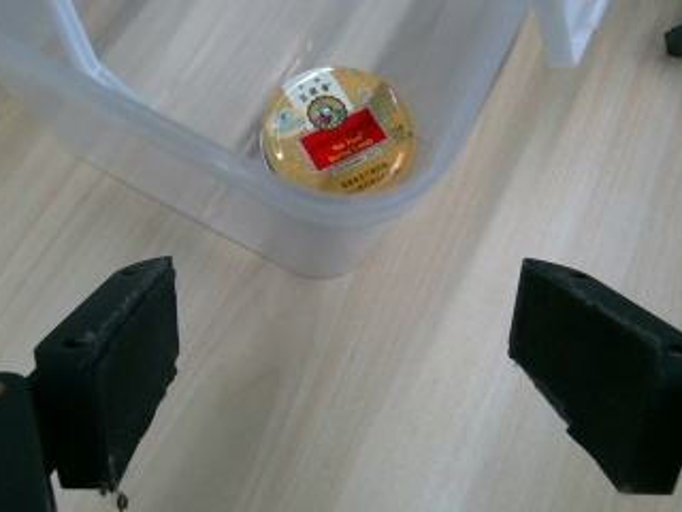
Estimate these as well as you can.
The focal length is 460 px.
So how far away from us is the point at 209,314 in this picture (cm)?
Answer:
approximately 20.7 cm
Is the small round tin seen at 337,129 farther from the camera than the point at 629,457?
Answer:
yes
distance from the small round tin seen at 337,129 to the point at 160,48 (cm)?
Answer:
approximately 11.5 cm
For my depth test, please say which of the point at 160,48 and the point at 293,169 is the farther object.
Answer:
the point at 160,48
